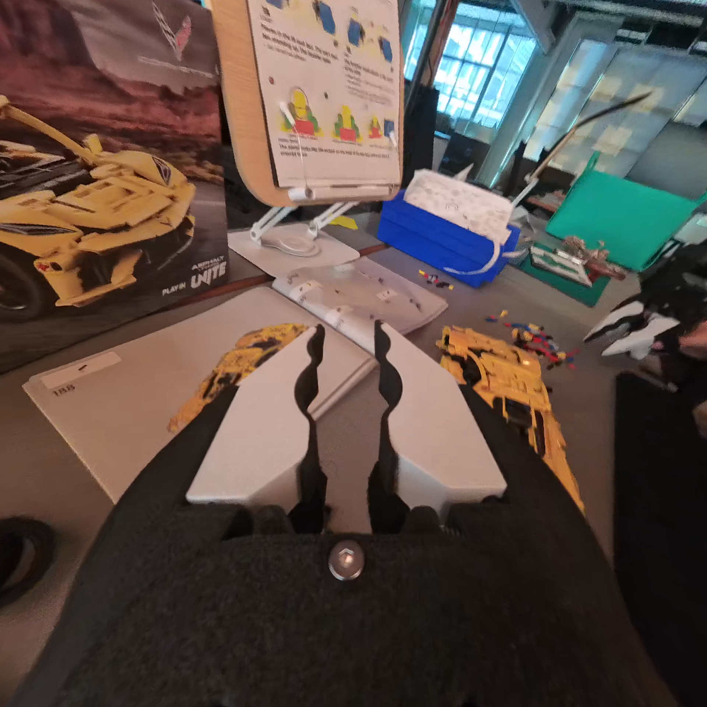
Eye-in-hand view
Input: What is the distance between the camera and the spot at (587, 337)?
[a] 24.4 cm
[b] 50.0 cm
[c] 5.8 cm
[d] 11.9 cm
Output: b
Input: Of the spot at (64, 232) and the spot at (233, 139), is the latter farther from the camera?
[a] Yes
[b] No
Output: a
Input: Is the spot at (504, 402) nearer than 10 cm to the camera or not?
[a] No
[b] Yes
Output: a
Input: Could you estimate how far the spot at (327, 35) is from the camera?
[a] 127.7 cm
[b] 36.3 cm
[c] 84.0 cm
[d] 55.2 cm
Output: b
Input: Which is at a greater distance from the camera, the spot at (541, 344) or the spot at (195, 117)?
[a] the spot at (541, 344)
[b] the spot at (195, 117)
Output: a
